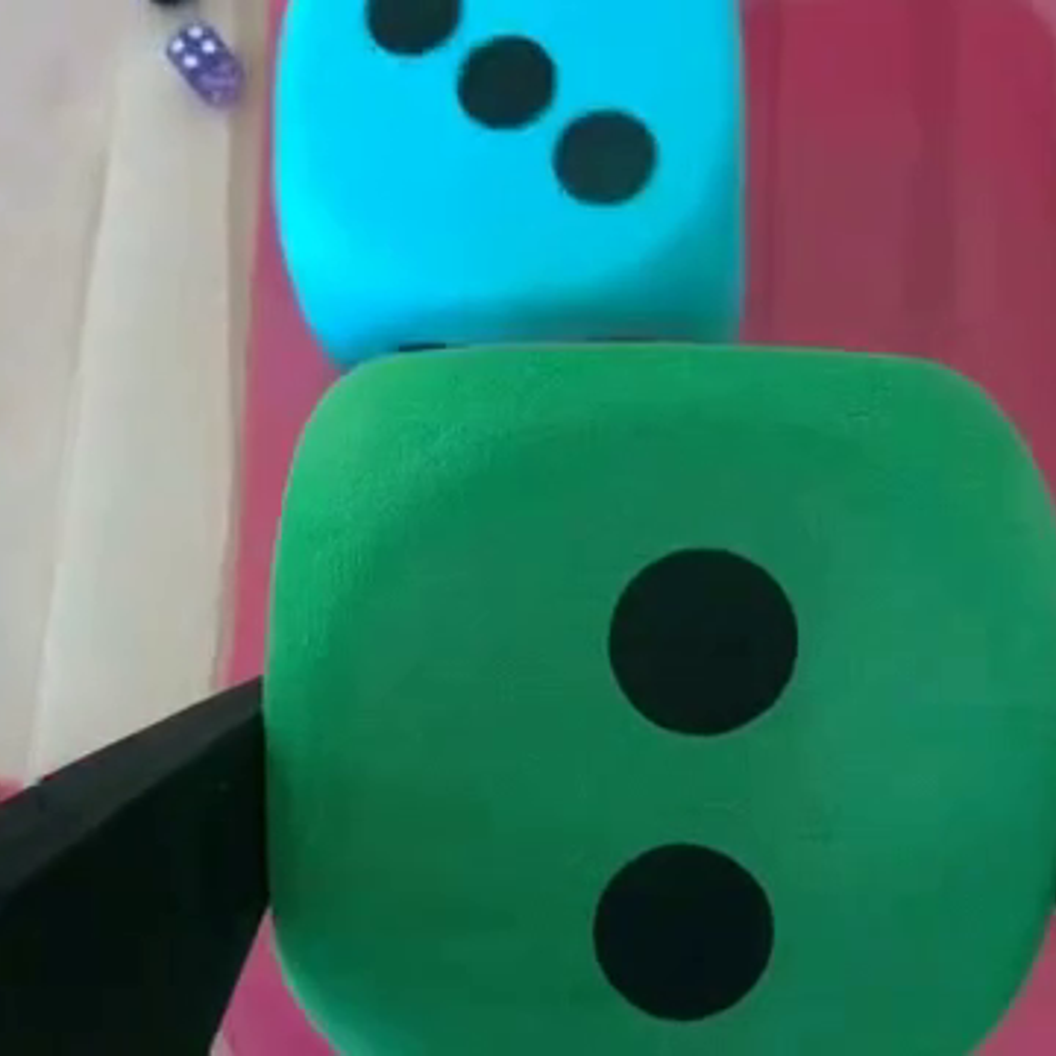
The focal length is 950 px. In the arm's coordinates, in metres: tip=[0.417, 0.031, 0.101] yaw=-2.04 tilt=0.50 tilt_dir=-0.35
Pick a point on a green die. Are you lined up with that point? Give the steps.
Green die: pixel (670, 684)
Going straight down, the gripper lands at: (658, 701)
Gap right in the image ~ 0.001 m
Gap up in the image ~ 0.002 m
Image right, in the arm's axes = (cos(yaw), sin(yaw)) = (cos(-2.04), sin(-2.04)) = (-0.452, -0.892)
Image up, in the arm's axes = (-sin(yaw), cos(yaw)) = (0.892, -0.452)
Move = gap right * image right + gap up * image up = 0.001 * (-0.452, -0.892) + 0.002 * (0.892, -0.452) = (0.001, -0.002) m
New position = tip + move = (0.417, 0.031) + (0.001, -0.002) = (0.418, 0.029) m
Distance to move = sqrt(0.001**2 + (-0.002)**2) = 0.002 m
Lined up (within 0.02 m)? 0.002 < 0.02, so yes
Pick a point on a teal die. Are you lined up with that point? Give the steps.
Teal die: pixel (508, 159)
Going straight down, the gripper lands at: (658, 701)
Gap right in the image ~ -0.022 m
Gap up in the image ~ 0.085 m
Image right, in the arm's axes = (cos(yaw), sin(yaw)) = (cos(-2.04), sin(-2.04)) = (-0.452, -0.892)
Image up, in the arm's axes = (-sin(yaw), cos(yaw)) = (0.892, -0.452)
Move = gap right * image right + gap up * image up = -0.022 * (-0.452, -0.892) + 0.085 * (0.892, -0.452) = (0.086, -0.019) m
New position = tip + move = (0.417, 0.031) + (0.086, -0.019) = (0.503, 0.012) m
Distance to move = sqrt(0.086**2 + (-0.019)**2) = 0.088 m
Lined up (within 0.02 m)? 0.088 >= 0.02, so no
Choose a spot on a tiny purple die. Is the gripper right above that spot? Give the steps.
Tiny purple die: pixel (200, 57)
Going straight down, the gripper lands at: (658, 701)
Gap right in the image ~ -0.112 m
Gap up in the image ~ 0.159 m
Image right, in the arm's axes = (cos(yaw), sin(yaw)) = (cos(-2.04), sin(-2.04)) = (-0.452, -0.892)
Image up, in the arm's axes = (-sin(yaw), cos(yaw)) = (0.892, -0.452)
Move = gap right * image right + gap up * image up = -0.112 * (-0.452, -0.892) + 0.159 * (0.892, -0.452) = (0.192, 0.028) m
New position = tip + move = (0.417, 0.031) + (0.192, 0.028) = (0.609, 0.059) m
Distance to move = sqrt(0.192**2 + 0.028**2) = 0.194 m
Lined up (within 0.02 m)? 0.194 >= 0.02, so no
